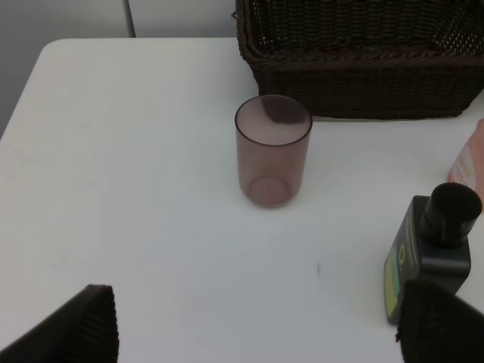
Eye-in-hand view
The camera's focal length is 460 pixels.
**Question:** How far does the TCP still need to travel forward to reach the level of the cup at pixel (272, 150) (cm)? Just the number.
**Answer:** 27.1

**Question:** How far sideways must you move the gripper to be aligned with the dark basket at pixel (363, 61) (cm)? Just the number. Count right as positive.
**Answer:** 11.6

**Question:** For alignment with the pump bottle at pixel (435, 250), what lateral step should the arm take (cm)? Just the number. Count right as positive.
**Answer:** 12.5

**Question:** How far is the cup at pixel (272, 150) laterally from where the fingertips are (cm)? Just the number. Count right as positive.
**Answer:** 2.1

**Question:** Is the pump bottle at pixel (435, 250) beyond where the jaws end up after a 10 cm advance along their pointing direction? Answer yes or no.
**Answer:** Yes

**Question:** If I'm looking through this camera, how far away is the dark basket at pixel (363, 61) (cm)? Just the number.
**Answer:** 45.8

